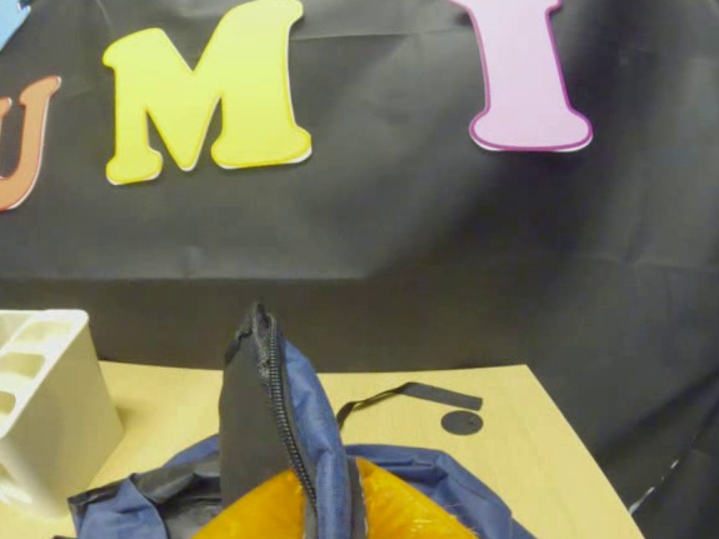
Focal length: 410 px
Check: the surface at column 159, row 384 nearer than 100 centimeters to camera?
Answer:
Yes.
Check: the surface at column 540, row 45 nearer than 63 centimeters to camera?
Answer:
Yes.
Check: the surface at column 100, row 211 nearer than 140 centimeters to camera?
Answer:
Yes.
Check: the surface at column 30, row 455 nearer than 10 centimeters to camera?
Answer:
No.
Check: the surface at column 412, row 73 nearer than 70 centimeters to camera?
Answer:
Yes.
